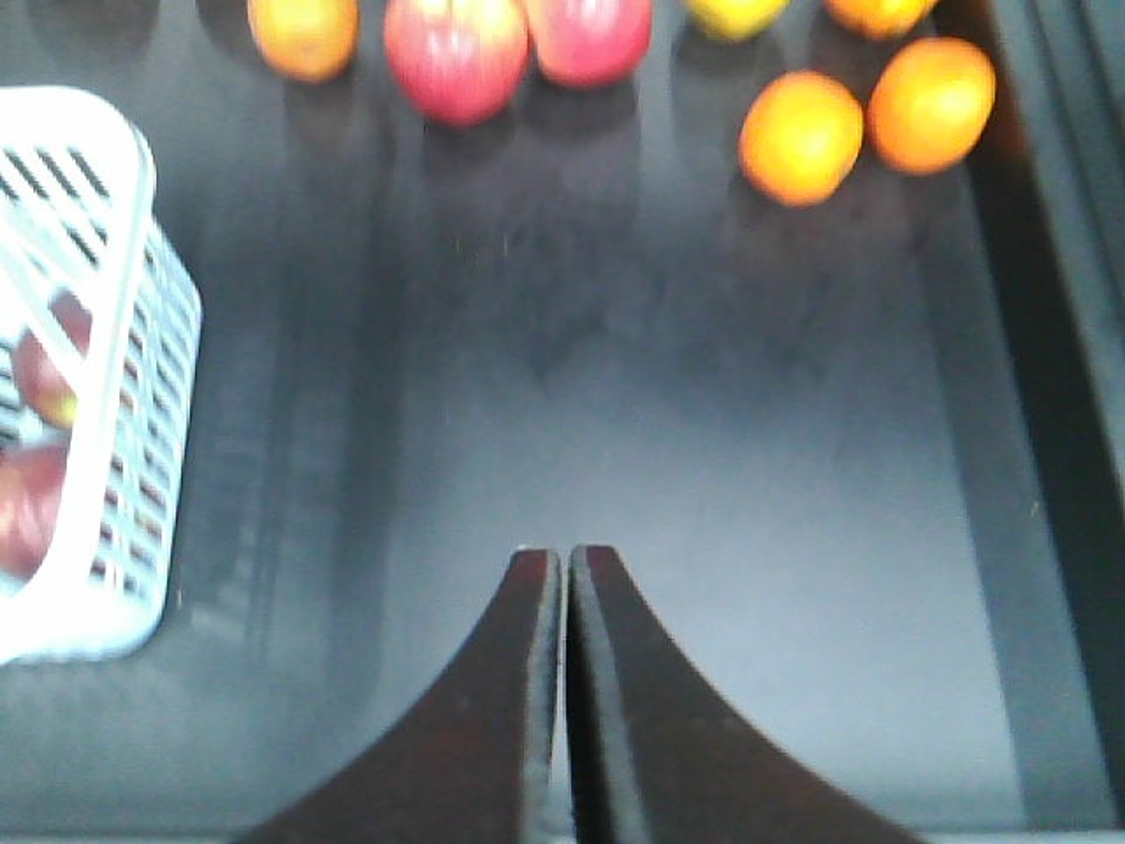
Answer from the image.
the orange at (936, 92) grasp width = 71 millimetres.
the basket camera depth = 508 millimetres.
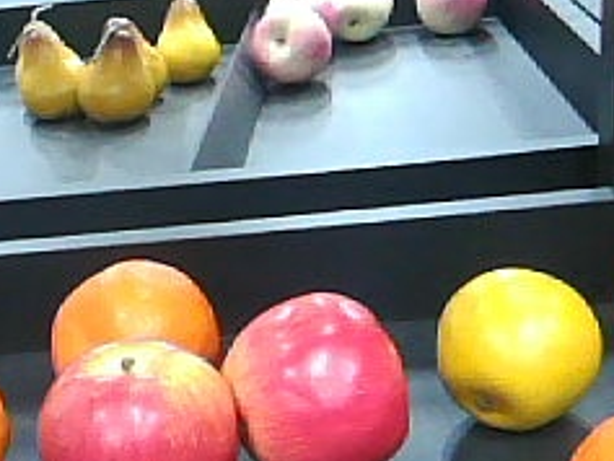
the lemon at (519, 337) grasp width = 80 millimetres.
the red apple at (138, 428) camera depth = 574 millimetres.
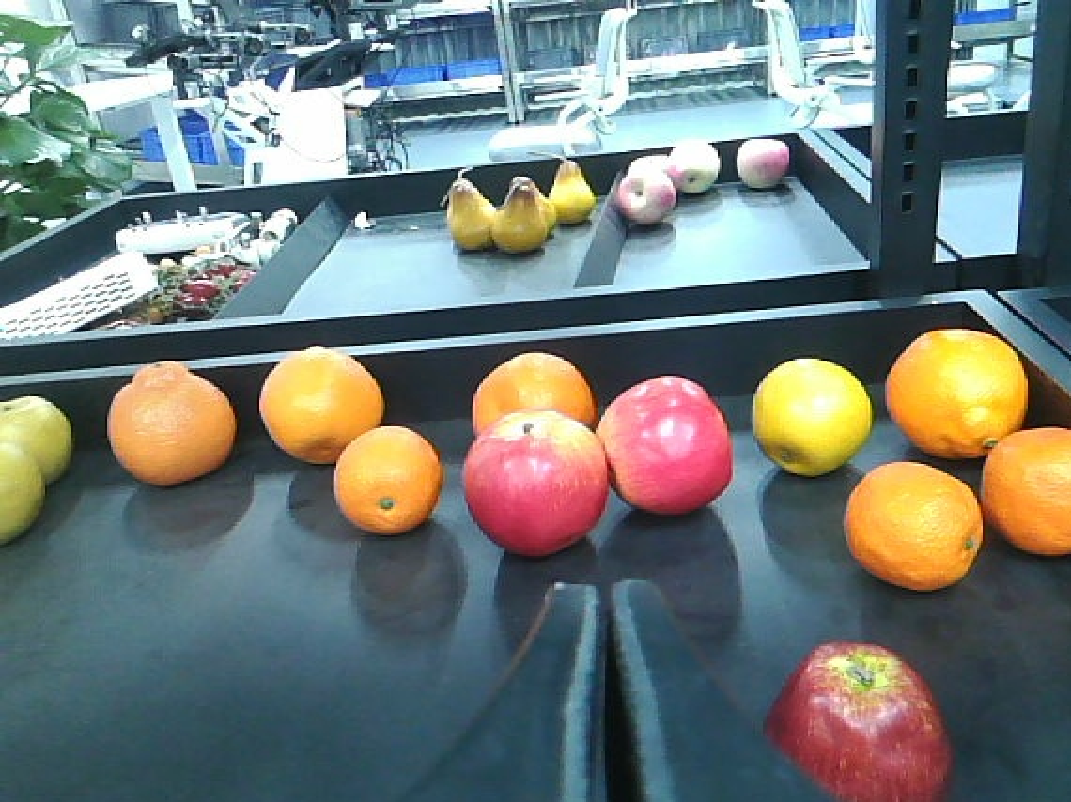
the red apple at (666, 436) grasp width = 79 millimetres.
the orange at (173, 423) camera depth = 728 millimetres.
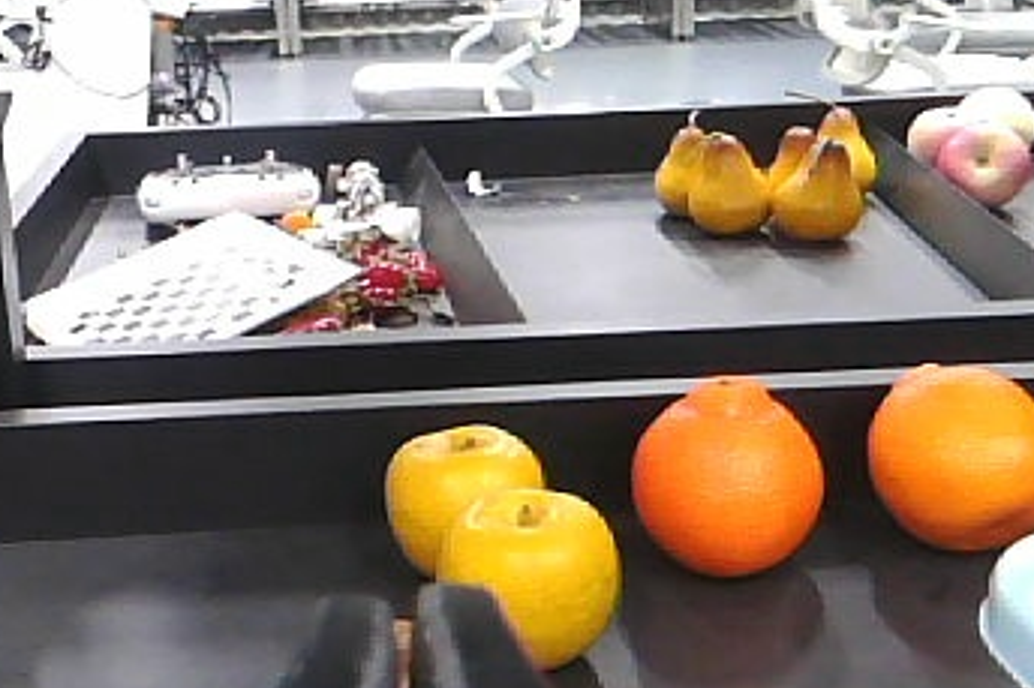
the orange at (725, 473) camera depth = 710 millimetres.
